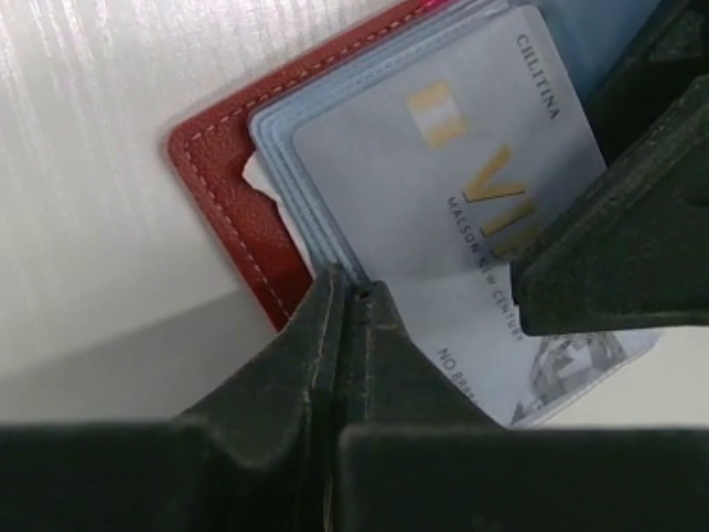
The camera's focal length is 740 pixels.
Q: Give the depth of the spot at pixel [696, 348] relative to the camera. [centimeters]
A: Approximately 21 centimeters
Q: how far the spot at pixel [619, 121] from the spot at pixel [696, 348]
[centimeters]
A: Approximately 9 centimeters
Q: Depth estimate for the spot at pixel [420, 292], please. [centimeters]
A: Approximately 15 centimeters
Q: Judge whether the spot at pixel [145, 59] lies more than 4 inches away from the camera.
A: Yes
